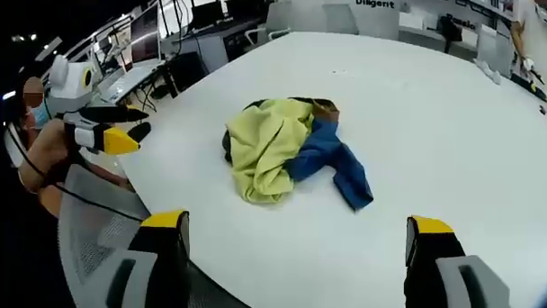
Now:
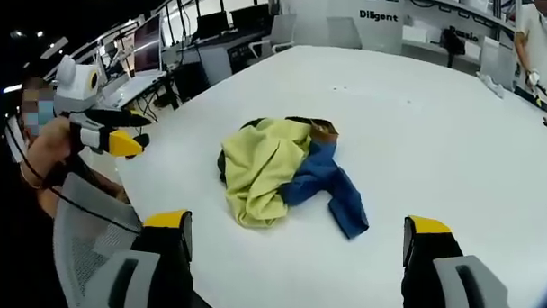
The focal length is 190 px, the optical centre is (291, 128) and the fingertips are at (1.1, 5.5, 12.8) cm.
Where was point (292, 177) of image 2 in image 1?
[298, 152]
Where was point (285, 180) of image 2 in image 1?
[290, 156]
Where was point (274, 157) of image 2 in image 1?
[279, 134]
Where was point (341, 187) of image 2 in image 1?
[345, 162]
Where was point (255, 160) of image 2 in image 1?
[261, 138]
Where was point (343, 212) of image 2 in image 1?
[348, 186]
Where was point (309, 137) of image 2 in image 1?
[311, 115]
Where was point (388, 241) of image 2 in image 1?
[391, 218]
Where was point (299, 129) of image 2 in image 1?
[302, 107]
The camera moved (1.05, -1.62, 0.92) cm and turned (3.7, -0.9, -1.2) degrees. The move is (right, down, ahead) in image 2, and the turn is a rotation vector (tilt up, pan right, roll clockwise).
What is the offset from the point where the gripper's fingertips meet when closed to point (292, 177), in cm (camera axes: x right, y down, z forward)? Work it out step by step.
In image 1: (298, 152)
Lens distortion: too large to triangulate
Depth ≈ 25.6 cm
Right of the camera ≈ 0.1 cm
Down from the camera ≈ 6.8 cm
Offset = (right, down, depth) - fingertips = (0.1, 6.8, 25.6) - (1.1, 5.5, 12.8) = (-1.0, 1.3, 12.8) cm
Between the fingers? no
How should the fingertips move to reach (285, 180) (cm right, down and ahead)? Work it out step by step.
In image 1: (290, 156)
Lens distortion: too large to triangulate
Depth ≈ 27.2 cm
Right of the camera ≈ -0.9 cm
Down from the camera ≈ 7.6 cm
Offset = (right, down, depth) - fingertips = (-0.9, 7.6, 27.2) - (1.1, 5.5, 12.8) = (-2.0, 2.1, 14.4) cm
Between the fingers? no
